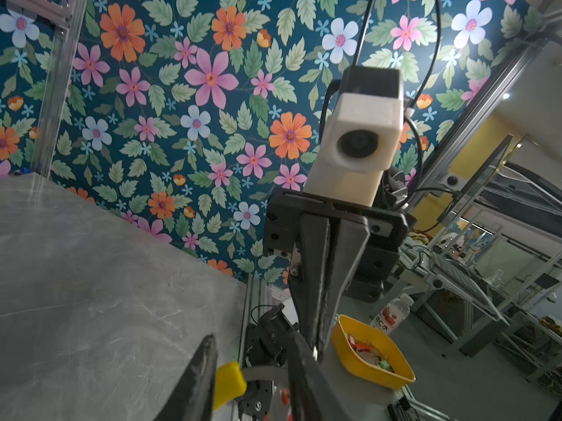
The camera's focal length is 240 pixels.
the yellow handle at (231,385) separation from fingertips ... 24 millimetres
